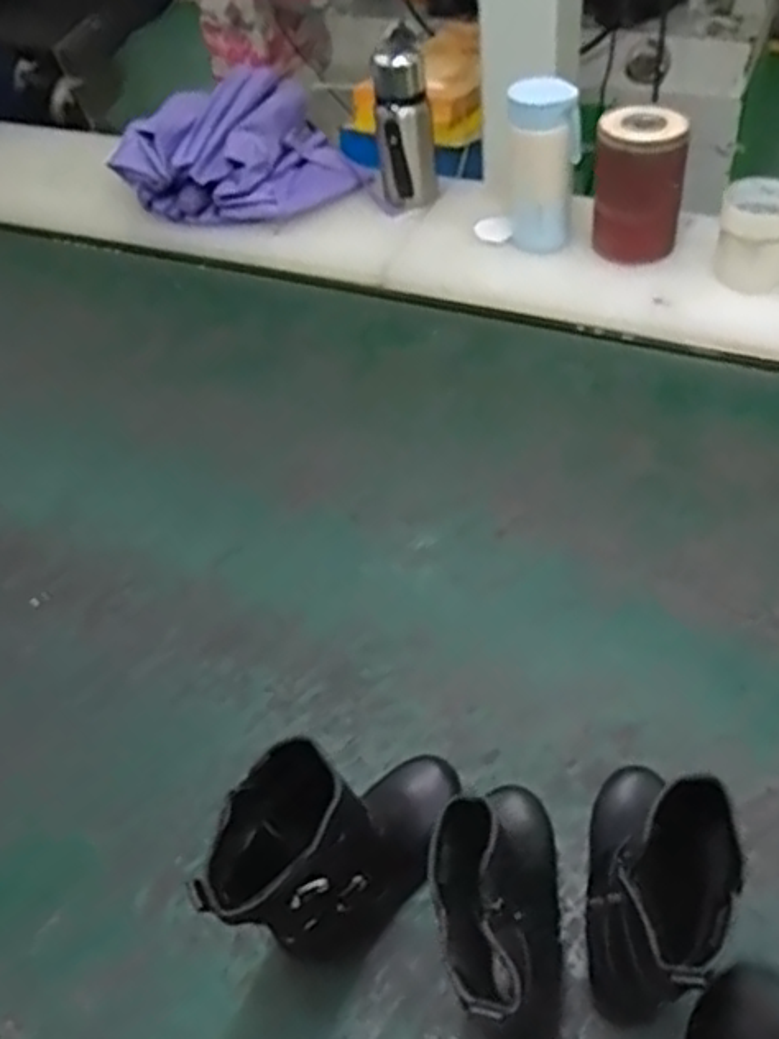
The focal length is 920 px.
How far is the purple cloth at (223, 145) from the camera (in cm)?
124.5
